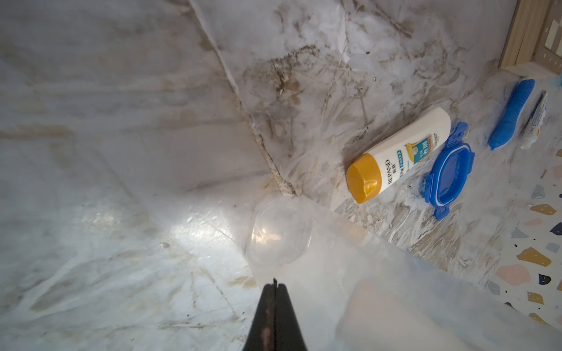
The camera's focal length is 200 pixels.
pixel (258, 227) to the blue lid near (450, 173) straight line (inches): 11
real distance pixel (318, 95) to pixel (67, 337) (inches): 8
depth to pixel (353, 162) (inches): 7
